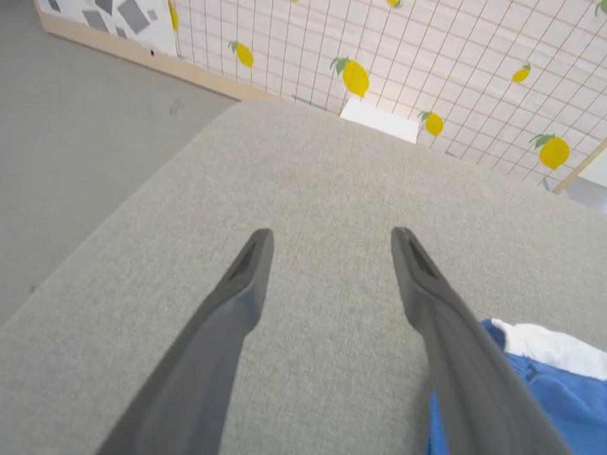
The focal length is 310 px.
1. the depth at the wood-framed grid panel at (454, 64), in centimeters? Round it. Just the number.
73
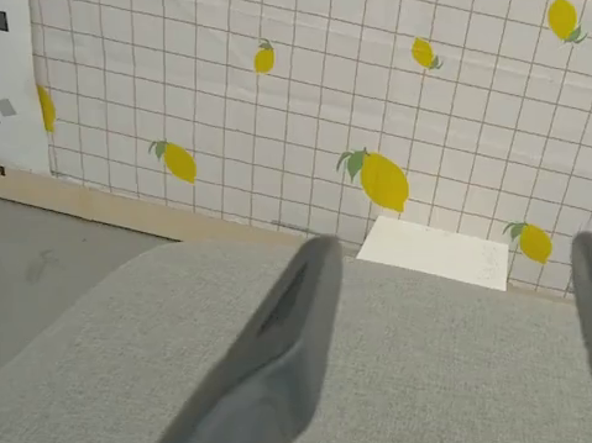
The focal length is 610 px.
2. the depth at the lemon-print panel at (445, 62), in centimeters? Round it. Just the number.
83
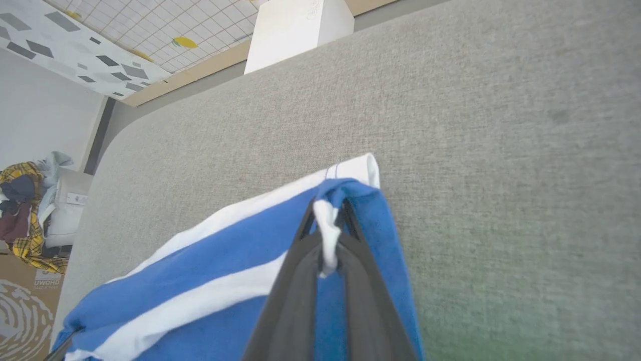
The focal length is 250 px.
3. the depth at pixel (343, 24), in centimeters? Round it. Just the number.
59
